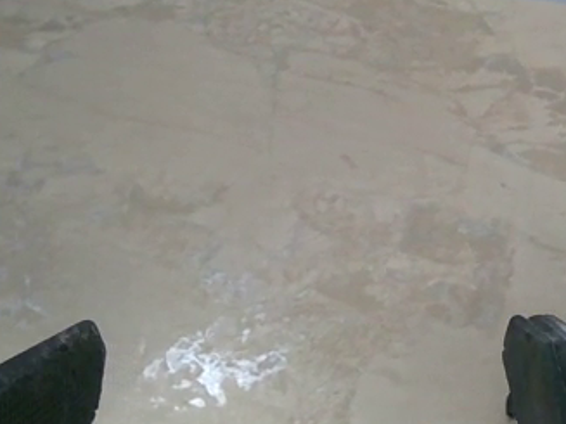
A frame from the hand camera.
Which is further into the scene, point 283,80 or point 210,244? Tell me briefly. It would be point 283,80.
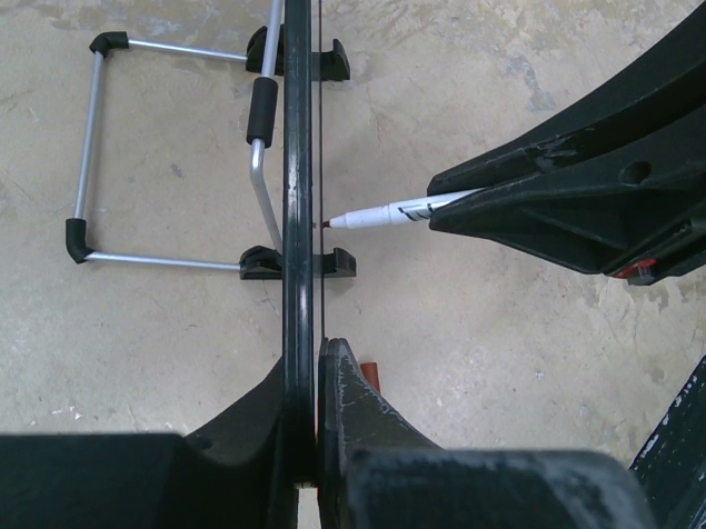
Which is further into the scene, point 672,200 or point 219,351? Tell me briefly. It would be point 219,351.
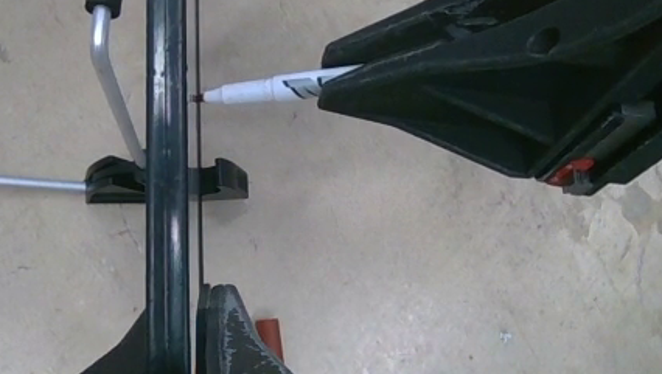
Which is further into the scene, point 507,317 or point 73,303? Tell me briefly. It would be point 507,317.
